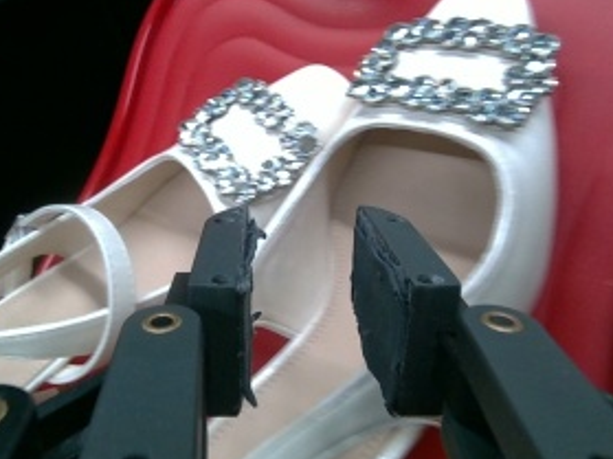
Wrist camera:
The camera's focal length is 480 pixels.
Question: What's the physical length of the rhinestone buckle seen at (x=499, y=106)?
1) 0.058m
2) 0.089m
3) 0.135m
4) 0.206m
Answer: 1

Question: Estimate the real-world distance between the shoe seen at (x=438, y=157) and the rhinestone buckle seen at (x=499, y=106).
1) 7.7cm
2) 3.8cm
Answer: 2

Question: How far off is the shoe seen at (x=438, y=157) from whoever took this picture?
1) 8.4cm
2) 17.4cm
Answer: 2

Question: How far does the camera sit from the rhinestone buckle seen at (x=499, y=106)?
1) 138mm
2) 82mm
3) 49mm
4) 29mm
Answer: 1

